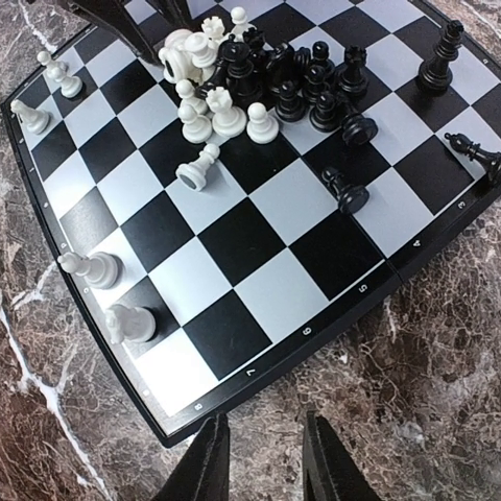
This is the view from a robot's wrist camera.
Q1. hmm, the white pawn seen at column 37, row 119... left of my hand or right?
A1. left

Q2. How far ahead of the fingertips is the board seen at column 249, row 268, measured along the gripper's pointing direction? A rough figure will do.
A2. 3 in

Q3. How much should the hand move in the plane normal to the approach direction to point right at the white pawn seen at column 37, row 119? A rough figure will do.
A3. left: 6 in, up: 3 in

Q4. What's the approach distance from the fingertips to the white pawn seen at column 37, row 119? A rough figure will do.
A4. 6 in

